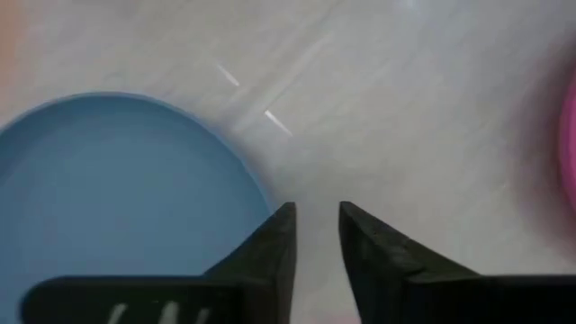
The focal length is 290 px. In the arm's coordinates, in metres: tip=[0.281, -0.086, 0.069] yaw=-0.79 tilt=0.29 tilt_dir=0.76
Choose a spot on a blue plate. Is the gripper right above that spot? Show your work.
Blue plate: pixel (132, 199)
Spot straight below the gripper: (306, 188)
Offset right in the image ~ -0.107 m
Offset up in the image ~ -0.006 m
Image right, in the arm's axes = (cos(yaw), sin(yaw)) = (cos(-0.79), sin(-0.79)) = (0.704, -0.710)
Image up, in the arm's axes = (-sin(yaw), cos(yaw)) = (0.710, 0.704)
Move = offset right * image right + offset up * image up = -0.107 * (0.704, -0.710) + (-0.006) * (0.710, 0.704) = (-0.080, 0.072) m
Goal = tip + move = (0.281, -0.086) + (-0.080, 0.072) = (0.201, -0.014) m
Distance to move = sqrt((-0.080)**2 + 0.072**2) = 0.108 m
Lined up (within 0.02 m)? 0.108 >= 0.02, so no
